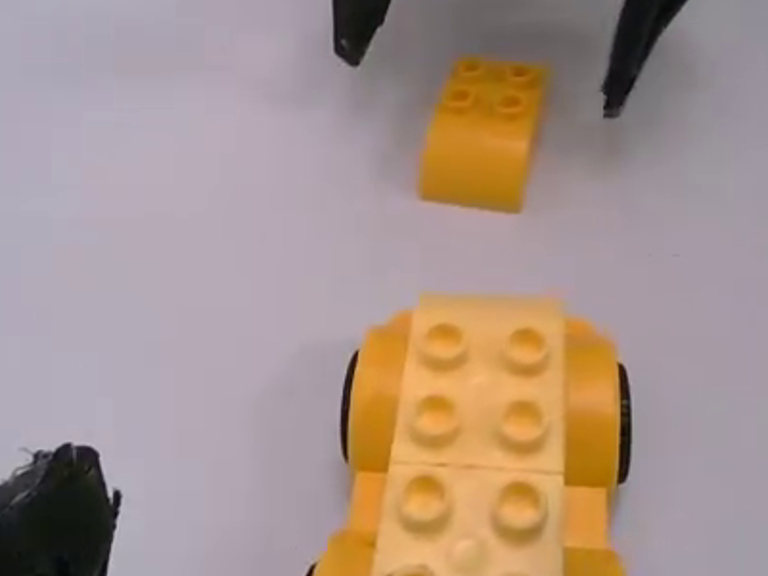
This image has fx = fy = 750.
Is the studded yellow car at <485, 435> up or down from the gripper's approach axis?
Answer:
down
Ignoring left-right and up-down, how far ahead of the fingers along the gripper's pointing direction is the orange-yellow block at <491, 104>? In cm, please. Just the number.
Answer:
15.1
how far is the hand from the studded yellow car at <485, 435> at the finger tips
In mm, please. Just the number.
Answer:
44
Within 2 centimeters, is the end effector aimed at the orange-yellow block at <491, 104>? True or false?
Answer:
True
